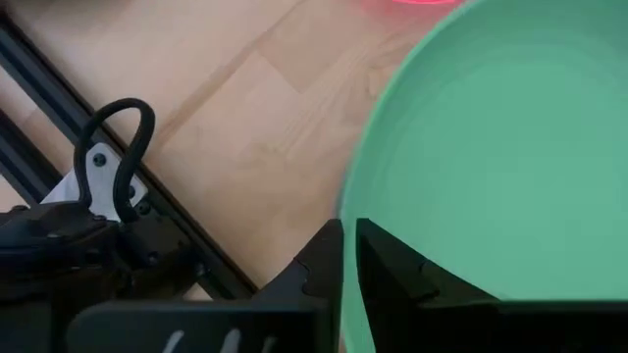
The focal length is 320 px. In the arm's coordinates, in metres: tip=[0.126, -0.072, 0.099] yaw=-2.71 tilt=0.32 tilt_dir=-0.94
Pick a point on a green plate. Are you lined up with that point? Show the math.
Green plate: pixel (489, 172)
Where the gripper would land: (342, 200)
Offset right in the picture: about 0.094 m
Offset up in the picture: about 0.020 m
Picture right, in the arm's axes = (cos(yaw), sin(yaw)) = (cos(-2.71), sin(-2.71)) = (-0.908, -0.418)
Picture up, in the arm's axes = (-sin(yaw), cos(yaw)) = (0.418, -0.908)
Move = offset right * picture right + offset up * picture up = 0.094 * (-0.908, -0.418) + 0.020 * (0.418, -0.908) = (-0.077, -0.057) m
New position = tip + move = (0.126, -0.072) + (-0.077, -0.057) = (0.049, -0.129) m
Distance to move = sqrt((-0.077)^2 + (-0.057)^2) = 0.096 m
Lined up (within 0.02 m)? 0.096 >= 0.02, so no
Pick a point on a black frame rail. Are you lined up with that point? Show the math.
Black frame rail: pixel (226, 282)
Where the gripper would land: (342, 200)
Offset right in the picture: about -0.079 m
Offset up in the picture: about -0.055 m
Picture right, in the arm's axes = (cos(yaw), sin(yaw)) = (cos(-2.71), sin(-2.71)) = (-0.908, -0.418)
Picture up, in the arm's axes = (-sin(yaw), cos(yaw)) = (0.418, -0.908)
Move = offset right * picture right + offset up * picture up = -0.079 * (-0.908, -0.418) + (-0.055) * (0.418, -0.908) = (0.049, 0.083) m
New position = tip + move = (0.126, -0.072) + (0.049, 0.083) = (0.175, 0.011) m
Distance to move = sqrt(0.049^2 + 0.083^2) = 0.096 m
Lined up (within 0.02 m)? 0.096 >= 0.02, so no
